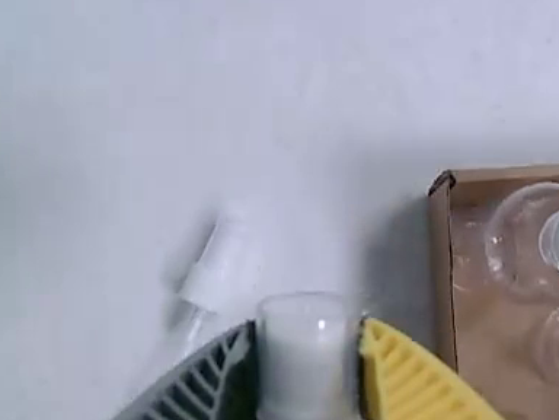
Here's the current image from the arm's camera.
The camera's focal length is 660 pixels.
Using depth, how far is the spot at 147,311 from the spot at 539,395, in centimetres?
Approximately 17.9 centimetres
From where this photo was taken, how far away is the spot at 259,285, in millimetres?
Approximately 298 millimetres
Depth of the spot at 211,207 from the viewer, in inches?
Approximately 12.0 inches
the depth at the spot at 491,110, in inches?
Approximately 12.0 inches
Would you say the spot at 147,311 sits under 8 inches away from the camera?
No
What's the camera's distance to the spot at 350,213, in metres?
Approximately 0.302 metres
